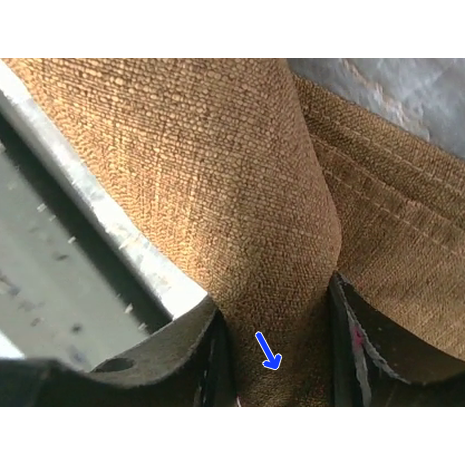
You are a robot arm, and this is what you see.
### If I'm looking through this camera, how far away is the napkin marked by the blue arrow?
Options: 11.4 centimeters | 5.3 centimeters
11.4 centimeters

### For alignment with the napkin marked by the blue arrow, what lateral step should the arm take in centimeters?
0.2 centimeters to the left

